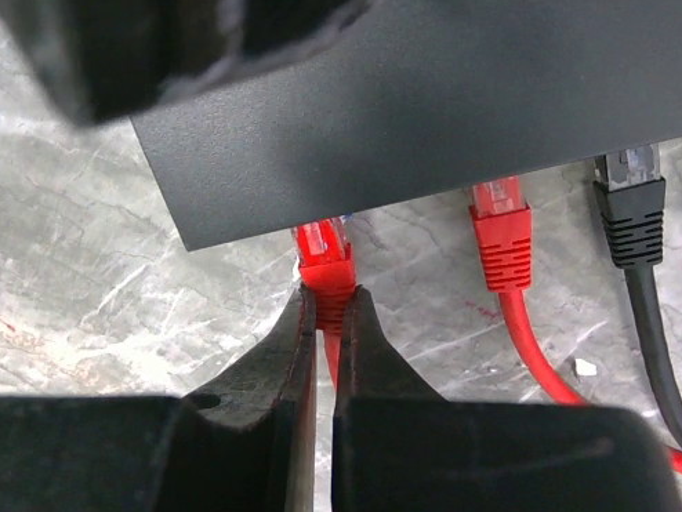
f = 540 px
is the camera less than 6.4 centimetres away from the spot at (15, 482)
(Y/N)

Y

Need to know the nearer one: the spot at (308, 220) or the spot at (449, 453).

the spot at (449, 453)

Please tell me the depth of the spot at (3, 227) as seen from the camera. Answer in centimeters. Roughly is fine. Write numbers in words.

sixteen centimetres

what is distance of the spot at (465, 40) to the camera
Answer in centimeters. Roughly is fine. Write numbers in words.

ten centimetres

Taking the spot at (649, 438) as the closer one, how much farther is the spot at (80, 371)? Answer in centimeters. Roughly is fine. Write numbers in words.

fourteen centimetres

What distance is there between the spot at (465, 40) and the spot at (649, 438)? Answer in centimeters. Roughly is fine. Write numbers in words.

eight centimetres

